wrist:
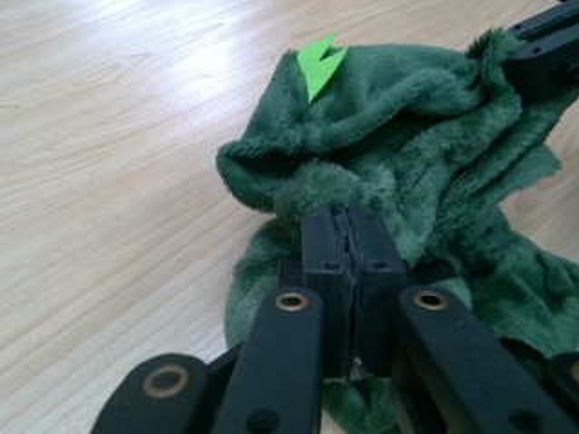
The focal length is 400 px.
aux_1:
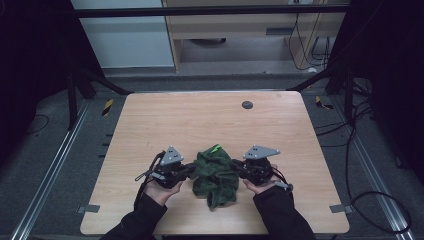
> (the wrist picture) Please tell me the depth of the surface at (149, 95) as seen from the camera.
Approximately 282 mm.
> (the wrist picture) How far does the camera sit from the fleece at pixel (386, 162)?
Approximately 149 mm.
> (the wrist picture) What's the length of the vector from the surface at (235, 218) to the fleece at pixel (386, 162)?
Approximately 106 mm.
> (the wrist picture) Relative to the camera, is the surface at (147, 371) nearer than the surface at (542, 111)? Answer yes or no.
Yes.
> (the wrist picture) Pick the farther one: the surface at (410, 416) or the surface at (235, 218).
The surface at (235, 218).
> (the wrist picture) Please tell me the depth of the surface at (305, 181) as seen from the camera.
Approximately 115 mm.
